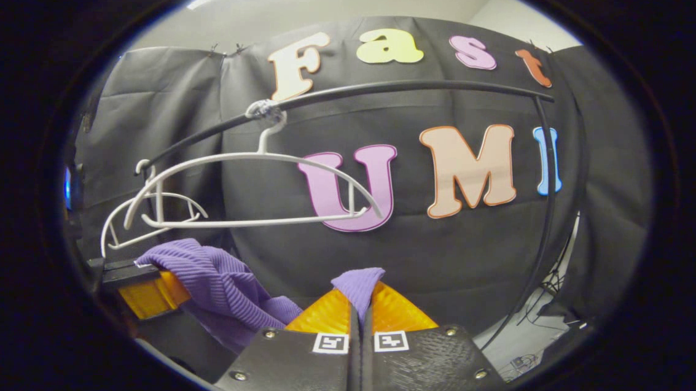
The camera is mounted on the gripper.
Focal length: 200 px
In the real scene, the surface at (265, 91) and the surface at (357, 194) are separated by 22.1 in, point to point.
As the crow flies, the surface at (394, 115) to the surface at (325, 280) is 26.2 in.
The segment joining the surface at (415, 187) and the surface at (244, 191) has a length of 22.2 in.
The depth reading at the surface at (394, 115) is 20.8 in.
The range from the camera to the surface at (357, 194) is 23.6 in.
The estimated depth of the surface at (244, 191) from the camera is 24.4 in.
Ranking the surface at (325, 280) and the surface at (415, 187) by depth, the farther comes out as the surface at (325, 280).
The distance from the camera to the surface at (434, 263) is 22.5 in.
